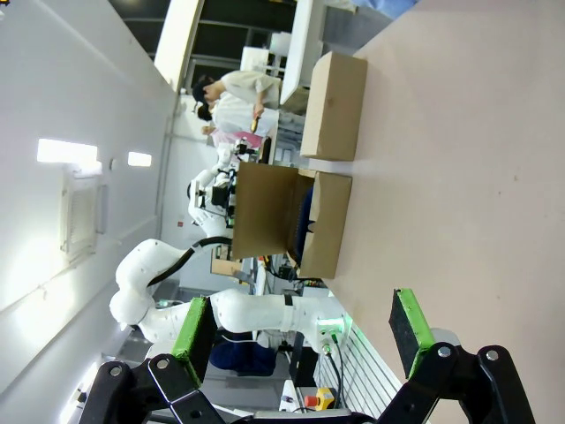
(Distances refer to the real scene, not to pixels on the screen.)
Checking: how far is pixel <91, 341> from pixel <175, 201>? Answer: Approximately 319 cm.
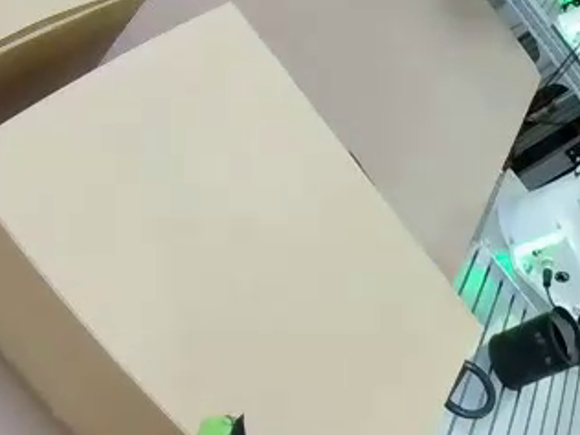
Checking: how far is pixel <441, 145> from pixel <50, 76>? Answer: Approximately 43 cm.
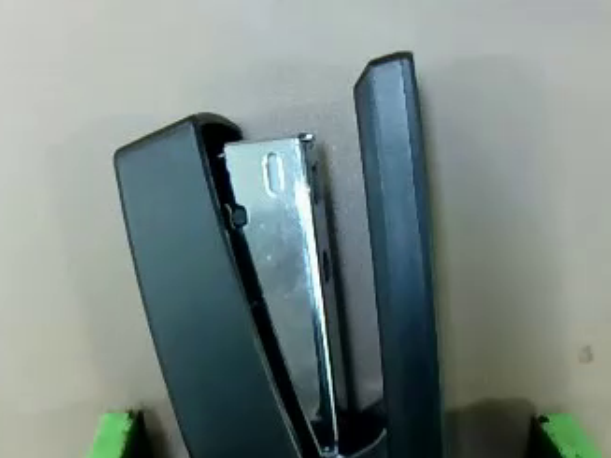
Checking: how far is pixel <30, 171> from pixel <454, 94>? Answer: Approximately 9 cm.
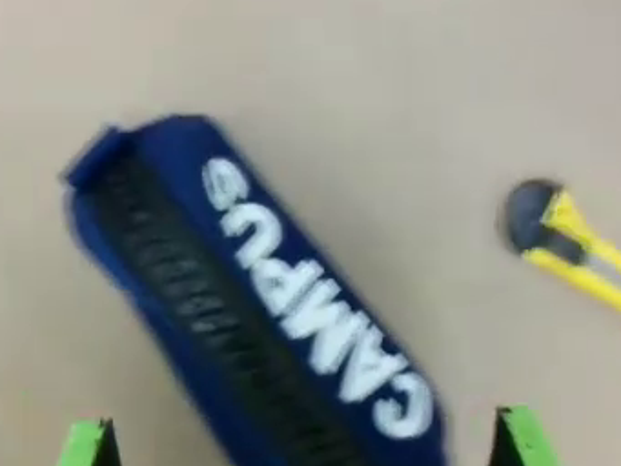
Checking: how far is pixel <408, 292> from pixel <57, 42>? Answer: Approximately 21 cm.
